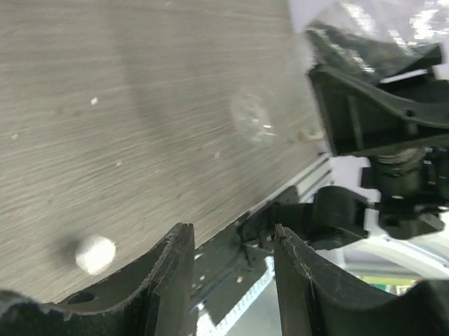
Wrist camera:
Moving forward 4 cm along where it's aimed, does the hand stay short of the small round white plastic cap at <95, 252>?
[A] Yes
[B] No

[A] Yes

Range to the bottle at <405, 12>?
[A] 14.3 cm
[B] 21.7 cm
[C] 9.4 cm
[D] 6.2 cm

[B] 21.7 cm

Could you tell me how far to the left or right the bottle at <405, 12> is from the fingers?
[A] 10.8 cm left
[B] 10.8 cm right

[B] 10.8 cm right

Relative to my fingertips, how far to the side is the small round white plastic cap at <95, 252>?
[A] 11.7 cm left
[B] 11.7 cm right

[A] 11.7 cm left

